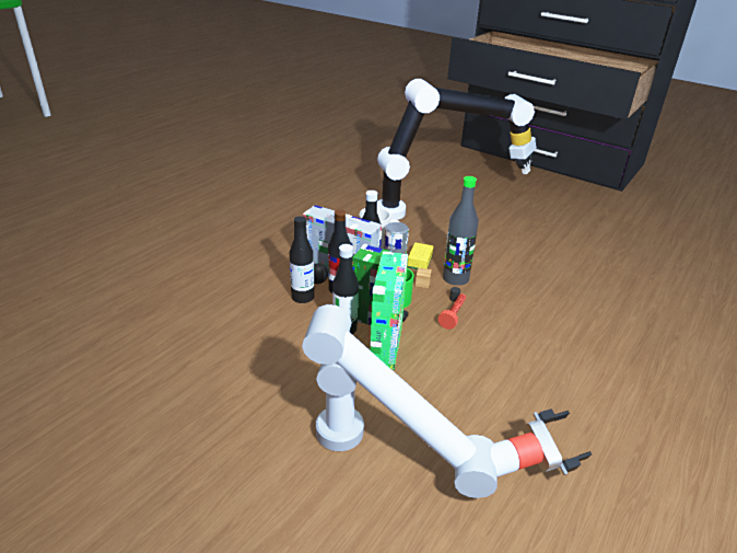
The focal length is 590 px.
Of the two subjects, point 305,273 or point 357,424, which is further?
point 305,273

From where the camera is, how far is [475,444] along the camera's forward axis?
1.02 meters

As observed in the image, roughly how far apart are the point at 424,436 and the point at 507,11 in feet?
5.53

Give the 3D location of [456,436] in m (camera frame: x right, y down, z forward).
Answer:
(0.152, 0.275, 1.010)

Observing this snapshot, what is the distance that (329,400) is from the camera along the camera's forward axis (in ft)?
3.60

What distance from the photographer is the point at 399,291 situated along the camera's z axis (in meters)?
1.21

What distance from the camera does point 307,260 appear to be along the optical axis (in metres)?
1.47

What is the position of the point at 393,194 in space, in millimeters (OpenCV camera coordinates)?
(78, -261, 1883)

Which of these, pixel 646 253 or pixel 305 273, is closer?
pixel 305 273

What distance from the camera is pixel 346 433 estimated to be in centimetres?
113.6

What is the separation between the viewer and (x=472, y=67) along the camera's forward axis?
6.750 ft

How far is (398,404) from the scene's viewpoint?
1007mm

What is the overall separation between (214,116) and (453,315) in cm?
170.7

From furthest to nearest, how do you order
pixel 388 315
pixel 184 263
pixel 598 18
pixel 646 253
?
pixel 598 18, pixel 646 253, pixel 184 263, pixel 388 315

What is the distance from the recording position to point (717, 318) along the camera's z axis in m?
1.54

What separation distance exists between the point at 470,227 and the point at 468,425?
0.54 meters

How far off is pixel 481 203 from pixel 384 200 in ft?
1.21

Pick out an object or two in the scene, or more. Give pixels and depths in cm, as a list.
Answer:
- bolt (451,317): 143.9 cm
- sponge (420,256): 167.2 cm
- bottle (301,264): 146.5 cm
